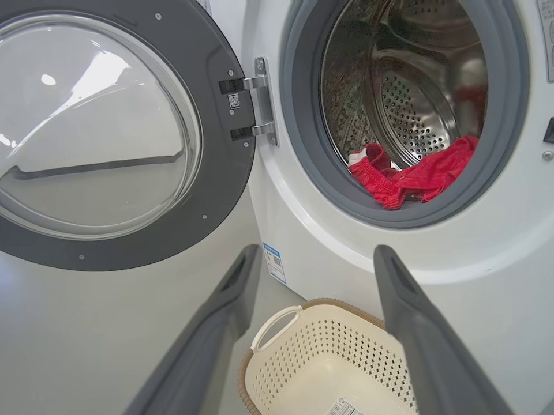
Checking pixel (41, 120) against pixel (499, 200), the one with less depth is pixel (499, 200).
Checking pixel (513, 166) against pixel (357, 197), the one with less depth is pixel (513, 166).
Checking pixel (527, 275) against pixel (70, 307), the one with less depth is pixel (527, 275).
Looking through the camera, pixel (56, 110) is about 35.1cm away.
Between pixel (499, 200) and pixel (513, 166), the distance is 3.7cm.
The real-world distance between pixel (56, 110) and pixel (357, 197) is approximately 40.4cm.
